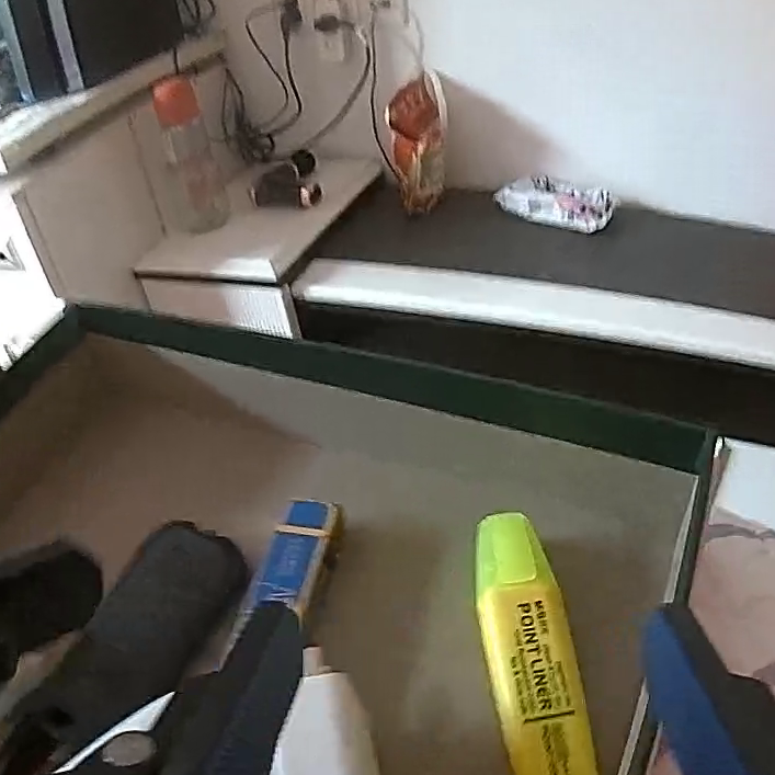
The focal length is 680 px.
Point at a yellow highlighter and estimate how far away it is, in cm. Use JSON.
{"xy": [537, 672], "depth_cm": 18.8}
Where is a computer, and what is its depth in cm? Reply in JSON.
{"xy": [44, 3], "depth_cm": 71.9}
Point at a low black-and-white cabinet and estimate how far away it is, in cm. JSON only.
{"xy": [658, 310], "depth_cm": 86.1}
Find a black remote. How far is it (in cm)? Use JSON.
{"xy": [154, 628], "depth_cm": 20.4}
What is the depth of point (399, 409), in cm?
24.1
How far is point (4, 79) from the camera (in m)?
1.064
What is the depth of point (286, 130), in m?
1.152
